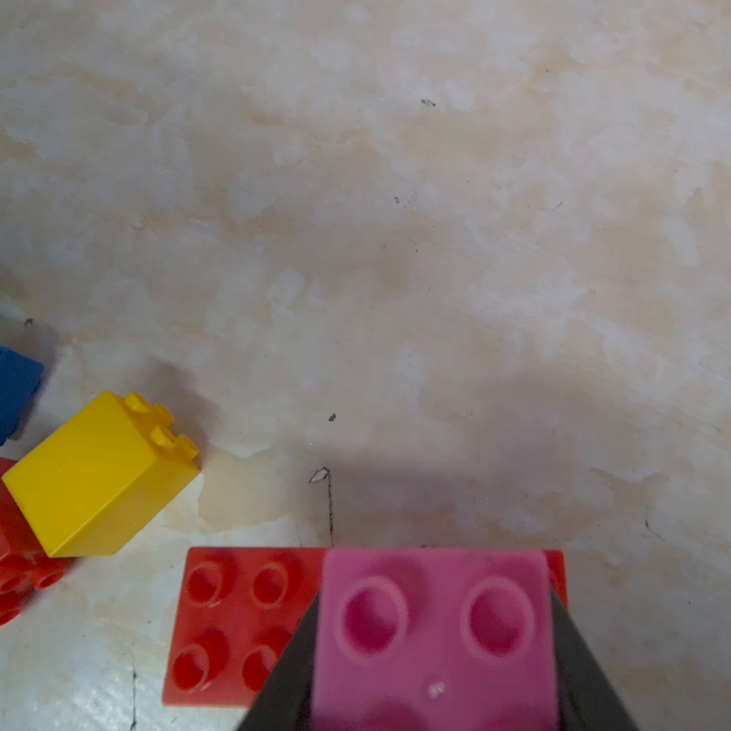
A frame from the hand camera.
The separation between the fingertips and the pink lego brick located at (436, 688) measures 34 millimetres.
